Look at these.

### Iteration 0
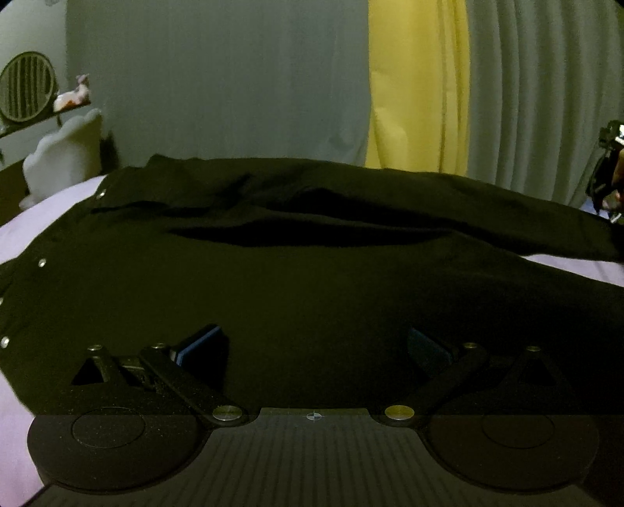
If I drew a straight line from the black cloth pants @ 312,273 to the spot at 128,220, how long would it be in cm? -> Approximately 18.4 cm.
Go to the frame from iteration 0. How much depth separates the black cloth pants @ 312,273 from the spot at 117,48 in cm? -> 77.0 cm behind.
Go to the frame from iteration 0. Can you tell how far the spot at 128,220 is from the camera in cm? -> The spot at 128,220 sits about 23.3 cm away.

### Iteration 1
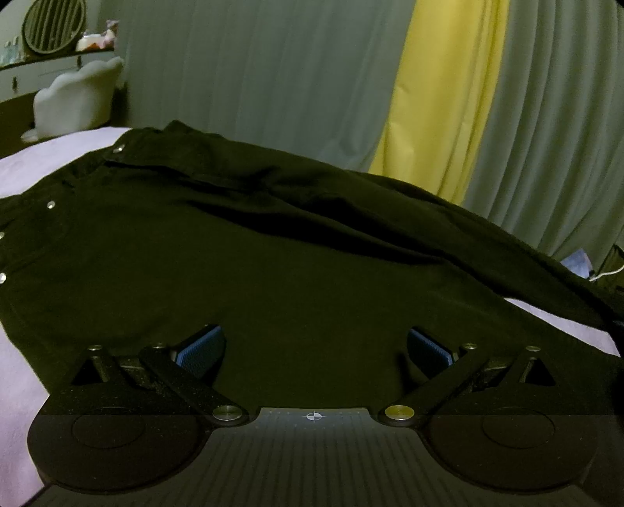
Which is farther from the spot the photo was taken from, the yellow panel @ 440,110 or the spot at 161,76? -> The spot at 161,76 is the farther one.
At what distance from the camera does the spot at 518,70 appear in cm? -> Depth: 70.6 cm.
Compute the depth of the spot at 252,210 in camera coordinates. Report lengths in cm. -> Depth: 22.0 cm.
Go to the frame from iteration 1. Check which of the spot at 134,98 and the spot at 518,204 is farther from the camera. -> The spot at 134,98 sits farther back.

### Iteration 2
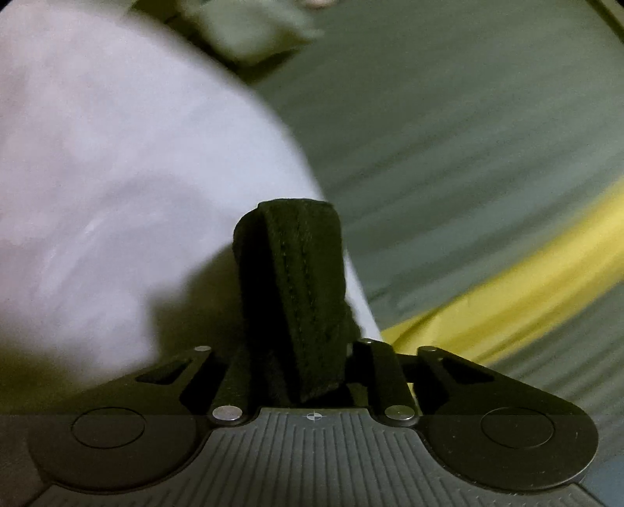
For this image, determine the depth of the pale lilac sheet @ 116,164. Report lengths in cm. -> 13.5 cm from the camera.
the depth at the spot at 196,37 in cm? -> Around 89.3 cm.
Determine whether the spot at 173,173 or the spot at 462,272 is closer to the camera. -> Going with the spot at 173,173.
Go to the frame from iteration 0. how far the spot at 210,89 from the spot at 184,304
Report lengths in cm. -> It comes to 113.6 cm.
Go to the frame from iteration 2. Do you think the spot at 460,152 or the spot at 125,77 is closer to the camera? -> The spot at 125,77, by the look of it.
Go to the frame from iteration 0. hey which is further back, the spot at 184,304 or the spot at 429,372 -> The more distant is the spot at 184,304.
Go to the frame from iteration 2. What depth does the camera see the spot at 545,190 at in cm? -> Roughly 86.5 cm.
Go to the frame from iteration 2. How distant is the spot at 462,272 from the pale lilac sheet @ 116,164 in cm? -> Best guess: 108.7 cm.
